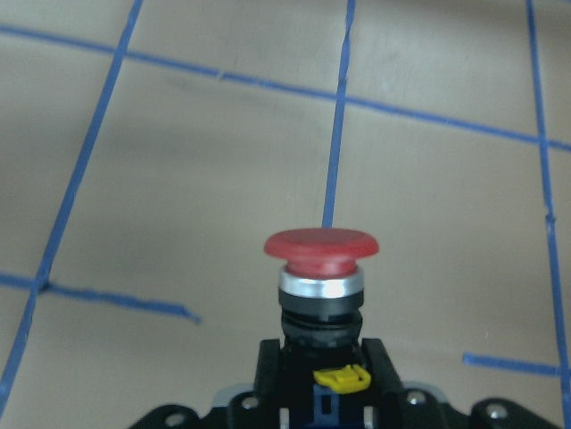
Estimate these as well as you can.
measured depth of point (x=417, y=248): 443 millimetres
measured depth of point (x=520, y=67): 555 millimetres
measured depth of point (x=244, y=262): 409 millimetres
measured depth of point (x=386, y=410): 118 millimetres
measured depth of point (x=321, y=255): 131 millimetres
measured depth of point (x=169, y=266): 397 millimetres
